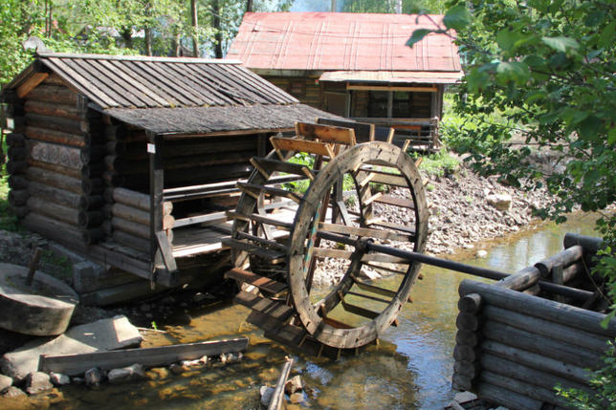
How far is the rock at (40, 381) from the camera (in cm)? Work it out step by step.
Edge pixels: (24, 385), (53, 385)
True span ~ 31.9 cm
Span in the image = 53 - 24 = 29 px
Focal length ~ 630 px
Depth = focal length * true span / span in the image = 630 * 31.9 / 29 = 693.0 cm
